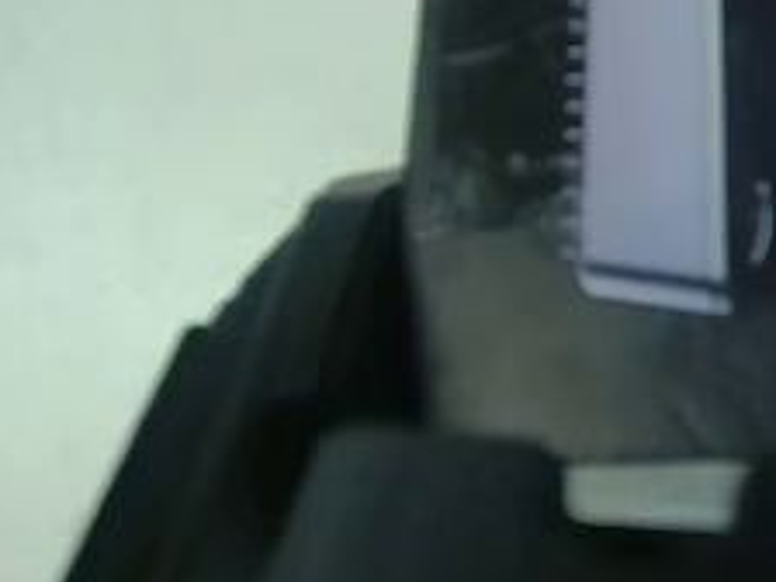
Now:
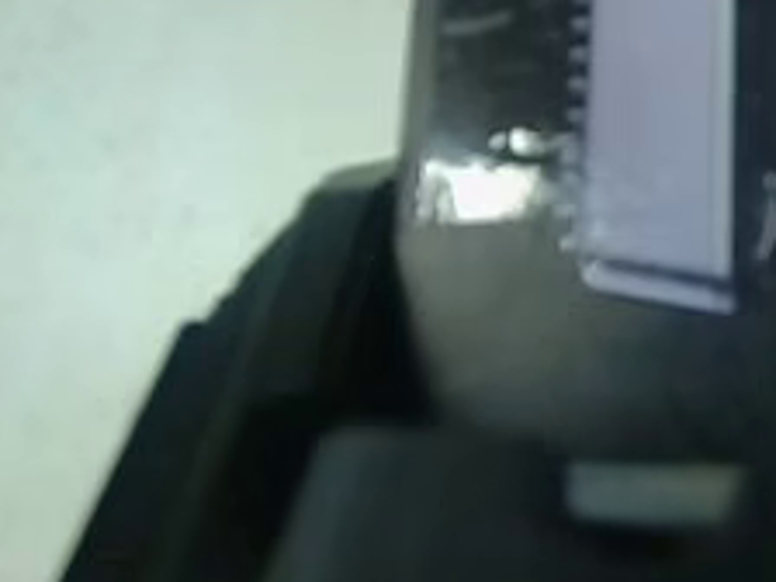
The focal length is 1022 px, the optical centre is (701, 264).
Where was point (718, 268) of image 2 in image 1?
moved
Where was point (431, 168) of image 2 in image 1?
moved
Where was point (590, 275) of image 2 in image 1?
moved
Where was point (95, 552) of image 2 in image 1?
on the gripper
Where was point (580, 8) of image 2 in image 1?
moved
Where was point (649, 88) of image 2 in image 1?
moved
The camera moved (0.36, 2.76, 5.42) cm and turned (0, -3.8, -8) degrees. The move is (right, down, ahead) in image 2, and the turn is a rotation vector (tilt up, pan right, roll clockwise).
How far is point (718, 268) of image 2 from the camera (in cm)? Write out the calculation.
Match in image 1: it moved, so can't triangulate
Depth by eye ≈ 8.9 cm
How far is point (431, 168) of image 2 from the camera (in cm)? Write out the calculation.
Match in image 1: it moved, so can't triangulate
Depth by eye ≈ 9.5 cm
